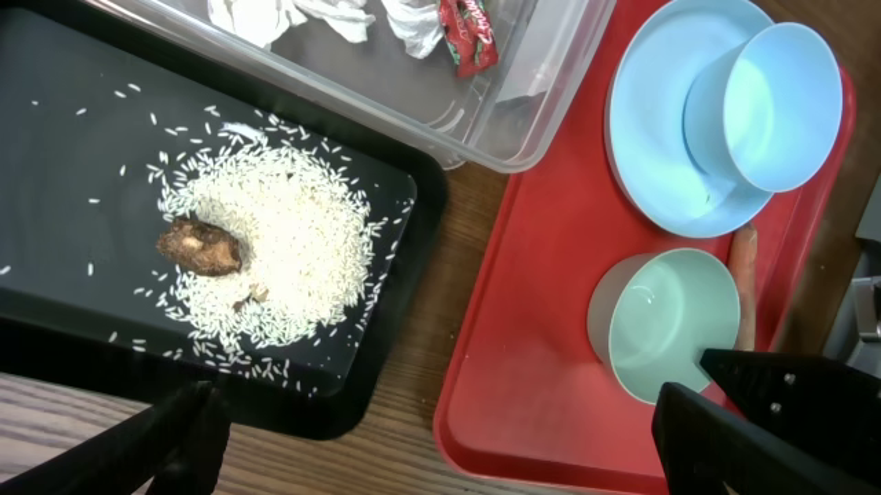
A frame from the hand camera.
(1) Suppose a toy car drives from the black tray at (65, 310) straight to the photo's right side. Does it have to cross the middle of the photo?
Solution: yes
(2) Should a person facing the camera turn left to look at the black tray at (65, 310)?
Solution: no
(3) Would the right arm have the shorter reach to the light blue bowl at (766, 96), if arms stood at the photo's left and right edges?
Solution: yes
